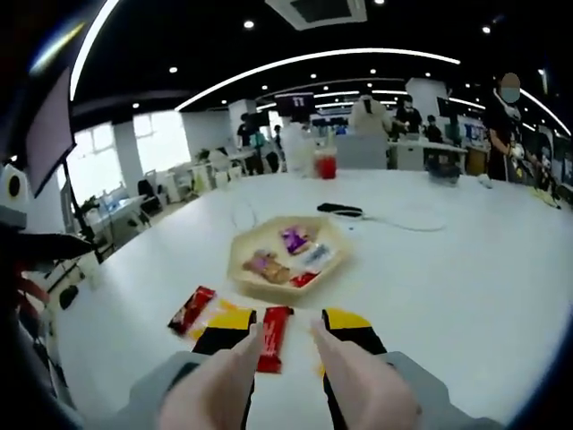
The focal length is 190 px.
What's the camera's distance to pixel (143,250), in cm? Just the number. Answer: 43.8
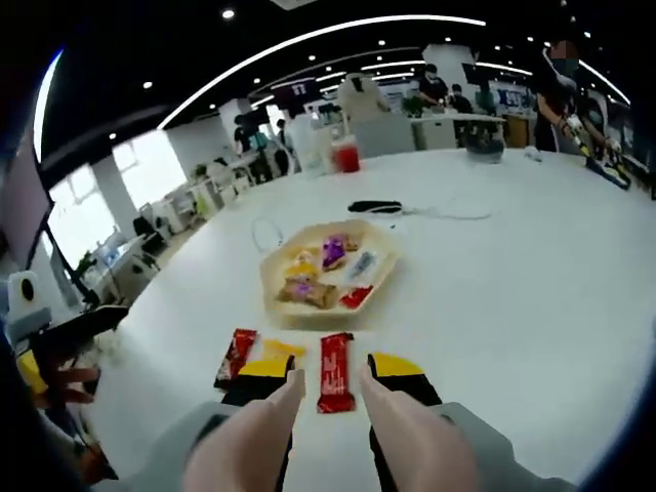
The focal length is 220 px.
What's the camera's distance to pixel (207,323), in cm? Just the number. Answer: 30.8
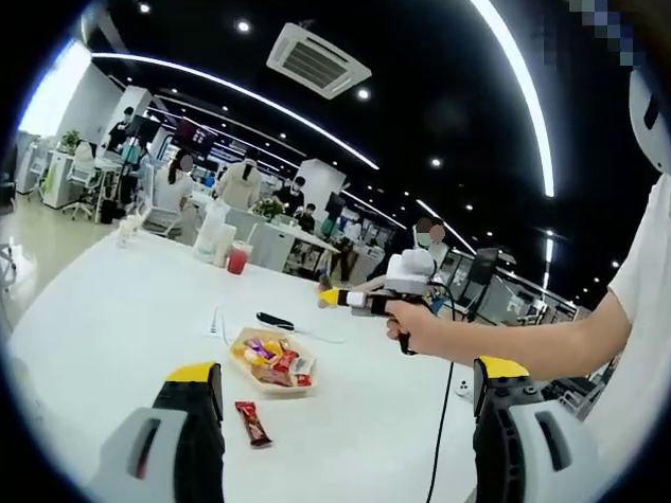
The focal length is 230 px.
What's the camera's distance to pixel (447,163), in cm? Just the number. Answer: 335.9
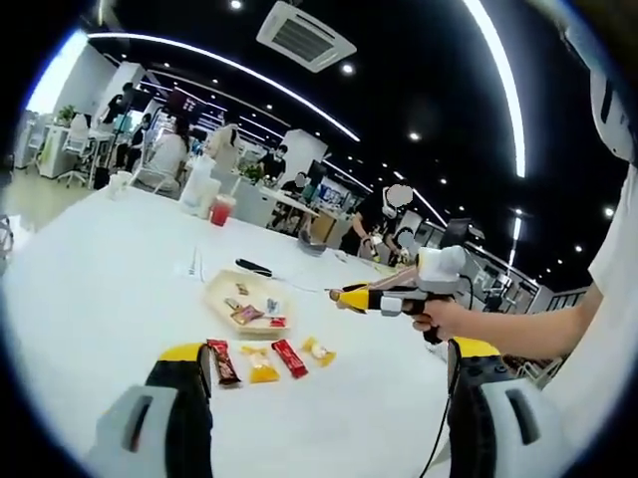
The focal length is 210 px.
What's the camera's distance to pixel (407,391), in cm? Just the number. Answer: 38.3
